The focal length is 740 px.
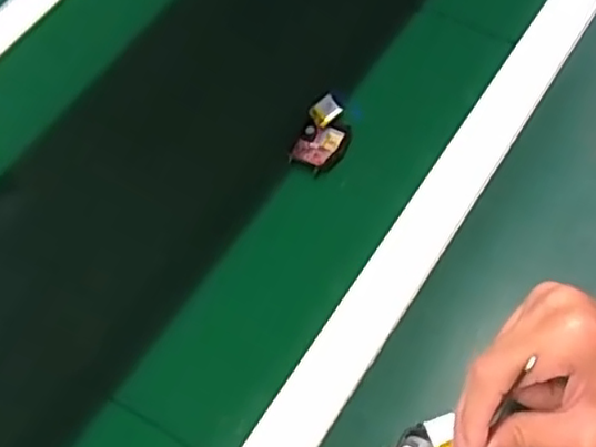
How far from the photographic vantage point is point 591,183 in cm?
47.8

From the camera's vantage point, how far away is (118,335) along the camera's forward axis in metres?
0.98

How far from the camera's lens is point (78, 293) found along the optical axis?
94.9cm

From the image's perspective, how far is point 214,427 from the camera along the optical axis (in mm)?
471

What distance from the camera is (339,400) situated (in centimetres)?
45.2

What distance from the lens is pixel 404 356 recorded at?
45.8 cm

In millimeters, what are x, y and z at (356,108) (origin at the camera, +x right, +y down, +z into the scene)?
(48, -88, 573)

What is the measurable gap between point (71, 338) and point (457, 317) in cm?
61.5

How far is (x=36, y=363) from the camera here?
0.93 meters

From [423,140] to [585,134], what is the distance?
125 mm

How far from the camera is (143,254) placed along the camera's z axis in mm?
981

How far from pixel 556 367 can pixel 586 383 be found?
21mm

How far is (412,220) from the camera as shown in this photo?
0.50 metres

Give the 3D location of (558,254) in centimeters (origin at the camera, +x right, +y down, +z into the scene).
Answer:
(17.2, 2.0, 46.4)

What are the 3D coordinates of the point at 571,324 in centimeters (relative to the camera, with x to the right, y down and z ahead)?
(12.7, 4.7, 32.5)

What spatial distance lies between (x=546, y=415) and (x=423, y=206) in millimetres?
193
